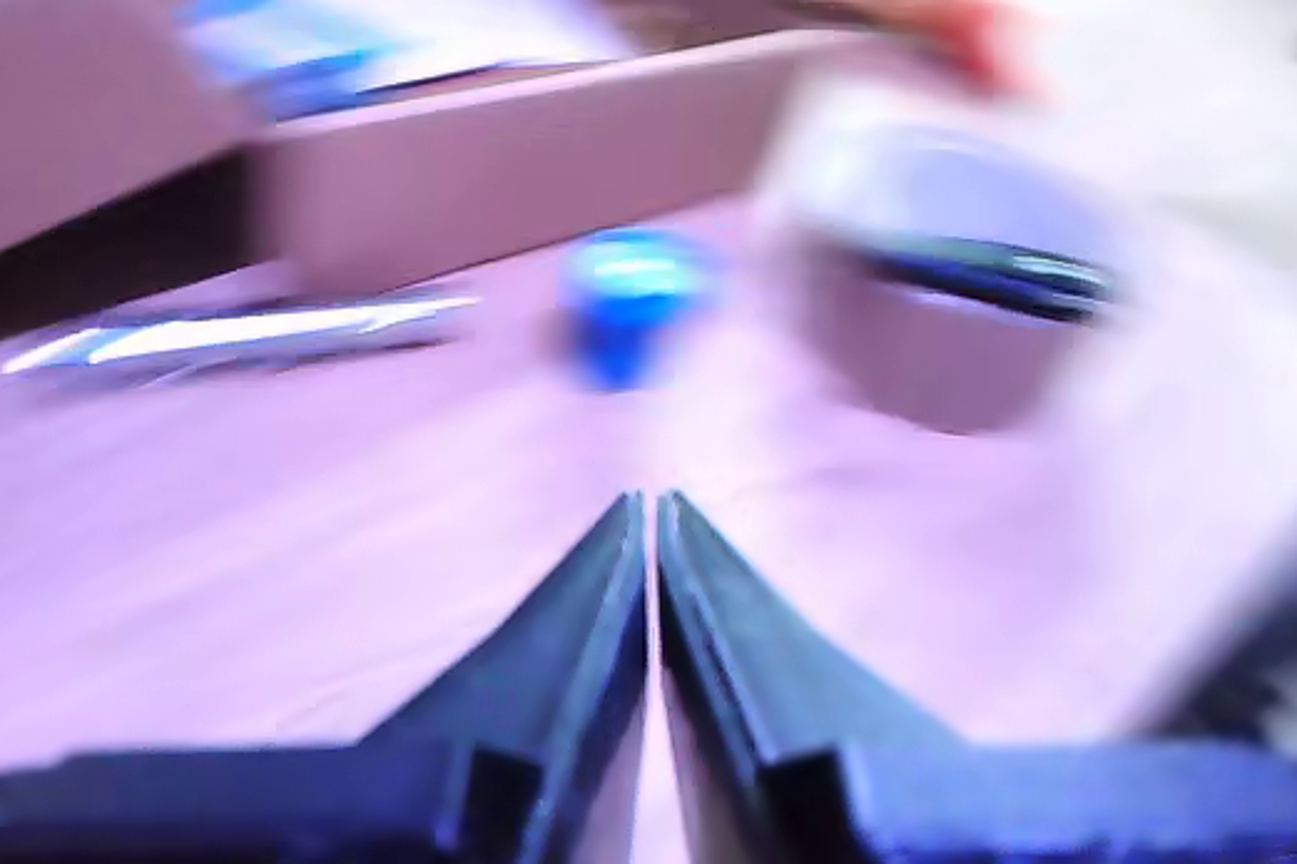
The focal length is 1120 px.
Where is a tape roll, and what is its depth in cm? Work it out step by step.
Position in the image: (944, 282)
Edges: (858, 248), (1109, 298)
Apparent size = √((1109 − 858)² + (298 − 248)²) = 256 px
Real size ≈ 7.6 cm
Depth = focal length × real size ÷ apparent size = 1120 × 7.6 ÷ 256 = 33.2 cm
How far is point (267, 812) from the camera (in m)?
0.055
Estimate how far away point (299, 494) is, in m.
0.293
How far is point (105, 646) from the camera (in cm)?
25.4
